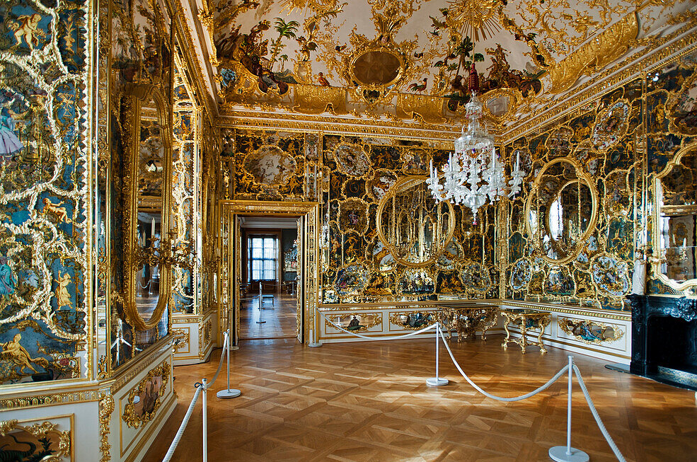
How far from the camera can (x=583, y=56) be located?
286 inches

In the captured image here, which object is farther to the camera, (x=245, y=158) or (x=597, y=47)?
(x=245, y=158)

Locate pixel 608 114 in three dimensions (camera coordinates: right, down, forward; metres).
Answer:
(4.47, -1.99, 7.13)

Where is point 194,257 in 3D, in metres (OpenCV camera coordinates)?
(-2.11, 0.36, 5.56)

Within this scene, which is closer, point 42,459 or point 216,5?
point 42,459

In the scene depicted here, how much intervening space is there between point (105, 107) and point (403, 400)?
4307 mm

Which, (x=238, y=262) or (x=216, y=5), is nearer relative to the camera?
(x=216, y=5)

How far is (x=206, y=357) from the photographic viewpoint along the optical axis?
7.23m

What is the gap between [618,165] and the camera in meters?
6.87

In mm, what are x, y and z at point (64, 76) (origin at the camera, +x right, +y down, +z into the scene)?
(-1911, -1039, 2758)

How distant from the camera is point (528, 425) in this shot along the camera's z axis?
418cm

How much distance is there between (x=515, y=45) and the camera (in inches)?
308

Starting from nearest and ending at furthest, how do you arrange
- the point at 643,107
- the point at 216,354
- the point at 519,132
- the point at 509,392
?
the point at 509,392
the point at 643,107
the point at 216,354
the point at 519,132

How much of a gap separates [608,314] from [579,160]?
2809mm

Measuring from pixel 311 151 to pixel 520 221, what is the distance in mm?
4840

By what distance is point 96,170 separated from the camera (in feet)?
9.19

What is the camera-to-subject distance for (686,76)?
233 inches

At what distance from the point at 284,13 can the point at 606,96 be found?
570cm

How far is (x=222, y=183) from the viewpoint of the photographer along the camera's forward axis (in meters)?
8.40

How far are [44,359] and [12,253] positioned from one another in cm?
71

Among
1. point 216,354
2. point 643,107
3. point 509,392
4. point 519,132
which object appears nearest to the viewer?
point 509,392

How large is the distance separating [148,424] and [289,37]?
6.53 m

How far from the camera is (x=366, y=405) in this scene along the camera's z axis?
4.77 meters
